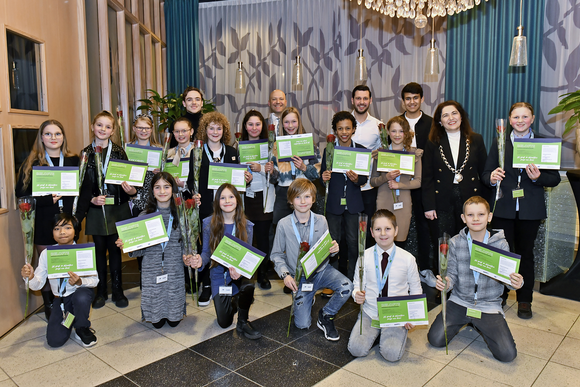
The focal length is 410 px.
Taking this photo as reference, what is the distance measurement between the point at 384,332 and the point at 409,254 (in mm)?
523

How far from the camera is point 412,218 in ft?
13.7

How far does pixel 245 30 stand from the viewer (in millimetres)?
7168

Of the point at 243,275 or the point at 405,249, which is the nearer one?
the point at 243,275

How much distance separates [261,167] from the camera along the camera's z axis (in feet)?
12.2

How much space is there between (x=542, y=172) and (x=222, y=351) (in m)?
2.66

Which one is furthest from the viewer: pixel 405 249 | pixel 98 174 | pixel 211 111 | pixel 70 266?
pixel 211 111

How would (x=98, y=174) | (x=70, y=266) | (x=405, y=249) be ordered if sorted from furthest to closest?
1. (x=405, y=249)
2. (x=98, y=174)
3. (x=70, y=266)

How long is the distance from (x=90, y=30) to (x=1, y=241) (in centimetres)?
291

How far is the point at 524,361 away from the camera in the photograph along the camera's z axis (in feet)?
8.37

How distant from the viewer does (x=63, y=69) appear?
3910 millimetres

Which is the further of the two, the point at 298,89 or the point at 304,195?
the point at 298,89

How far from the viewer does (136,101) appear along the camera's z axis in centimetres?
570

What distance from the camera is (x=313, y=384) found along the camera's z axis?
2.29 metres

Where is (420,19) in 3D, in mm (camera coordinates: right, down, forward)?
(1328, -1771, 4219)

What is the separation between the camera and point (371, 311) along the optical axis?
9.01ft

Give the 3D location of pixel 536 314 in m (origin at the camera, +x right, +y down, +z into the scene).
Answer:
(1.96, 0.96, 3.30)

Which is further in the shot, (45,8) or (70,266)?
(45,8)

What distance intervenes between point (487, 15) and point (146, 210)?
5316mm

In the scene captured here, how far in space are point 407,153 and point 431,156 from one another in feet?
0.90

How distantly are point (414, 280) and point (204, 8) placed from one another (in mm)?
6454

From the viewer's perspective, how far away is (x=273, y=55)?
7.06 meters

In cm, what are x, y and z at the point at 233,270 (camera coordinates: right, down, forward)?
(-37, 51, 274)
